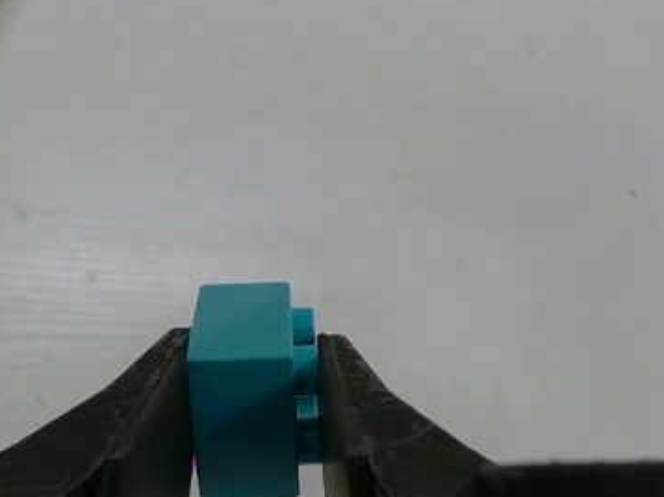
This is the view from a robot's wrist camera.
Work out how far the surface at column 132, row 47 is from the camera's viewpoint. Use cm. 37.2
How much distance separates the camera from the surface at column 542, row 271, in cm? 52.4
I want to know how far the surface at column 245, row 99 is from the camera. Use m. 0.406
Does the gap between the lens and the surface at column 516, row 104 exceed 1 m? no
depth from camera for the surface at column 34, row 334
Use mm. 314
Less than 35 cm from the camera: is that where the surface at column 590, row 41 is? no
